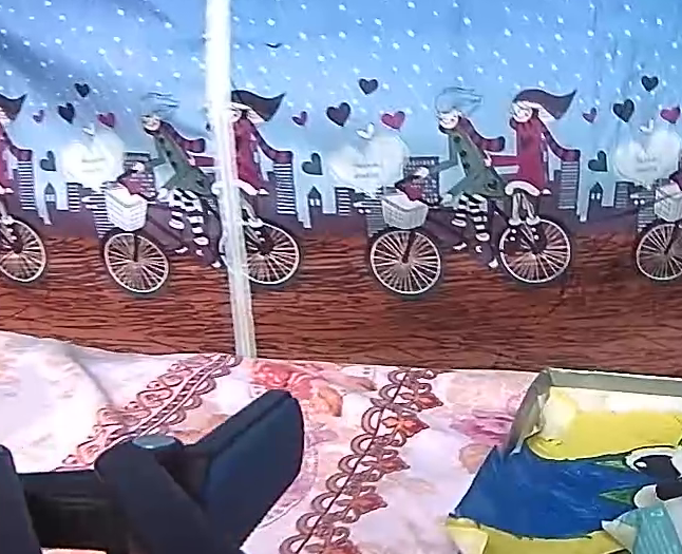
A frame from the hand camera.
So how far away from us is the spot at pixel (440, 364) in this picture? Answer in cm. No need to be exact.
117 cm

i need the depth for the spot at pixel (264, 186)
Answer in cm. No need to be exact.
110 cm

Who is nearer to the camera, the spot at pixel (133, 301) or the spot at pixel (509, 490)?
the spot at pixel (509, 490)

